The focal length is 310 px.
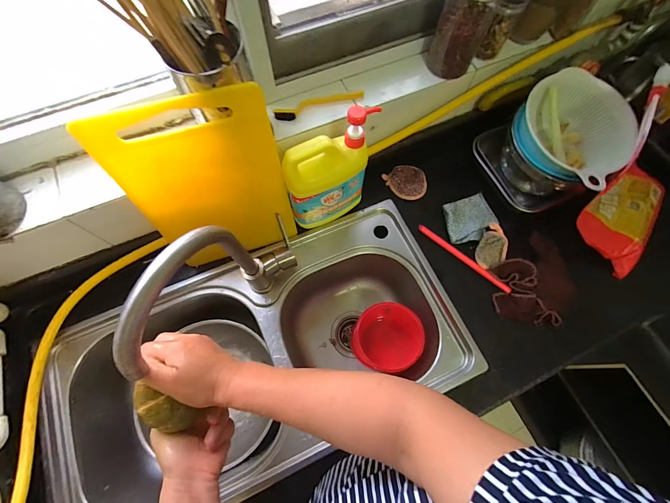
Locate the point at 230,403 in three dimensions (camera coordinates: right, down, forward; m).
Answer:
(-0.117, 0.170, 0.346)

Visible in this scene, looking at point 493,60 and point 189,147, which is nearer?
point 189,147

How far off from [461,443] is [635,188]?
2.224ft

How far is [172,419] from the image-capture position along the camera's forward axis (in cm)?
35.1

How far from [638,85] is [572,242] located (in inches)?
17.30

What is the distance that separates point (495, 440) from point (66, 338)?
710 millimetres

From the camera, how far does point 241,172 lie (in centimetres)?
47.5

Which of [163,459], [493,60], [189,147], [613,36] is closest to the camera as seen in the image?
[163,459]

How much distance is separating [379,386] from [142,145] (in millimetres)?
410

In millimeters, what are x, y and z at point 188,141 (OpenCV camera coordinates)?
(-200, -149, 419)

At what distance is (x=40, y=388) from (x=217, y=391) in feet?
1.33

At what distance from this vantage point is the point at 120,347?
0.29m

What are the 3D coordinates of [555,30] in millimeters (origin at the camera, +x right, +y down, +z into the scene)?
(420, -422, 588)

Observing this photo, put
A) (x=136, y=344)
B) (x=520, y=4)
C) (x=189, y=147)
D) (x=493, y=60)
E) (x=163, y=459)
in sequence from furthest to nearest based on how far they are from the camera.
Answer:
(x=493, y=60), (x=520, y=4), (x=189, y=147), (x=163, y=459), (x=136, y=344)

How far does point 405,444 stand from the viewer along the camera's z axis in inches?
10.64

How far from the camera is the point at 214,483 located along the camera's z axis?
1.182 feet

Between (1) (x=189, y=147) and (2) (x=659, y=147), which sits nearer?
(1) (x=189, y=147)

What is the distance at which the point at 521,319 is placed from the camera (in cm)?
57.8

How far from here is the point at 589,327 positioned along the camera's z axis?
0.72 metres

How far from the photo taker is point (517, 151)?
61.3 centimetres

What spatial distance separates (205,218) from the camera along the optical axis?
525mm

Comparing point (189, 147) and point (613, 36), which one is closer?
point (189, 147)

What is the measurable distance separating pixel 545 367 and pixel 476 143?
0.46 metres
